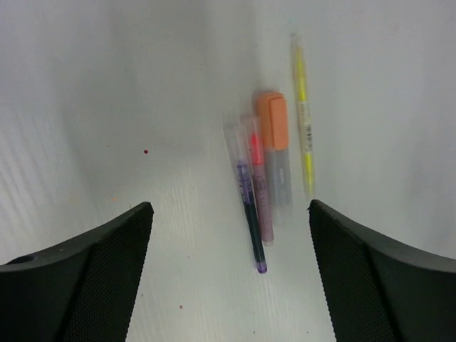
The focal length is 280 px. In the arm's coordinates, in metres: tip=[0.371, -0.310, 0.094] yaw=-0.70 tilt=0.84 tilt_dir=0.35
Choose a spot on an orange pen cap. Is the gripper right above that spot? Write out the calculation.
Orange pen cap: pixel (271, 103)
Where the gripper would land: (182, 181)
Gap right in the picture ≈ 0.068 m
Gap up in the picture ≈ 0.059 m
Picture right, in the arm's axes = (cos(yaw), sin(yaw)) = (cos(-0.70), sin(-0.70)) = (0.765, -0.644)
Picture up, in the arm's axes = (-sin(yaw), cos(yaw)) = (0.644, 0.765)
Move = gap right * picture right + gap up * picture up = 0.068 * (0.765, -0.644) + 0.059 * (0.644, 0.765) = (0.090, 0.001) m
New position = tip + move = (0.371, -0.310) + (0.090, 0.001) = (0.461, -0.309) m
Length of the move = sqrt(0.090^2 + 0.001^2) = 0.090 m
Lined up (within 0.02 m)? 0.090 >= 0.02, so no
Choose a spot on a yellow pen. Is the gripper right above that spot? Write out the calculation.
Yellow pen: pixel (296, 39)
Where the gripper would land: (182, 181)
Gap right in the picture ≈ 0.101 m
Gap up in the picture ≈ 0.113 m
Picture right, in the arm's axes = (cos(yaw), sin(yaw)) = (cos(-0.70), sin(-0.70)) = (0.765, -0.644)
Picture up, in the arm's axes = (-sin(yaw), cos(yaw)) = (0.644, 0.765)
Move = gap right * picture right + gap up * picture up = 0.101 * (0.765, -0.644) + 0.113 * (0.644, 0.765) = (0.150, 0.021) m
New position = tip + move = (0.371, -0.310) + (0.150, 0.021) = (0.521, -0.289) m
Length of the move = sqrt(0.150^2 + 0.021^2) = 0.151 m
Lined up (within 0.02 m)? 0.151 >= 0.02, so no
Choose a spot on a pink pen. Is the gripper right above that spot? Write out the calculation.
Pink pen: pixel (251, 121)
Where the gripper would land: (182, 181)
Gap right in the picture ≈ 0.059 m
Gap up in the picture ≈ 0.045 m
Picture right, in the arm's axes = (cos(yaw), sin(yaw)) = (cos(-0.70), sin(-0.70)) = (0.765, -0.644)
Picture up, in the arm's axes = (-sin(yaw), cos(yaw)) = (0.644, 0.765)
Move = gap right * picture right + gap up * picture up = 0.059 * (0.765, -0.644) + 0.045 * (0.644, 0.765) = (0.074, -0.004) m
New position = tip + move = (0.371, -0.310) + (0.074, -0.004) = (0.445, -0.314) m
Length of the move = sqrt(0.074^2 + (-0.004)^2) = 0.074 m
Lined up (within 0.02 m)? 0.074 >= 0.02, so no
